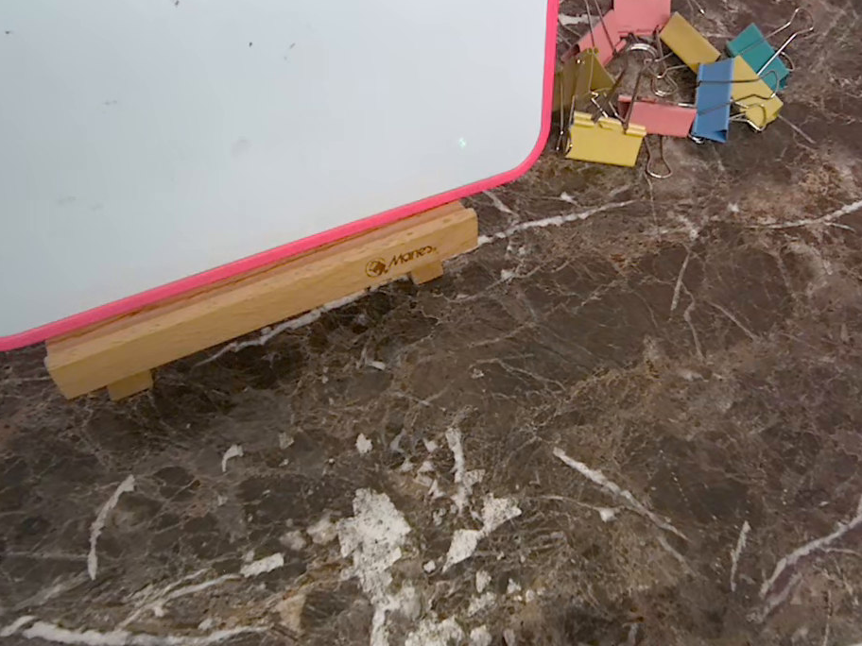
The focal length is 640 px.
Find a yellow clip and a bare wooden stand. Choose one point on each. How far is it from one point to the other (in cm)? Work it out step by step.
Yellow clip: at (607, 141), depth ~ 41.8 cm
Bare wooden stand: at (109, 357), depth ~ 25.3 cm
Difference in the image plane ~ 25.6 cm
Depth difference = 41.8 - 25.3 = 16.5 cm
Straight-line distance = sqrt(difference in the image plane**2 + depth difference**2) = sqrt(25.6**2 + 16.5**2) = 30.5 cm
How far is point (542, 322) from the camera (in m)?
0.37
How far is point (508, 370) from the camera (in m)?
0.35
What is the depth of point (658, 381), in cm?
37.6
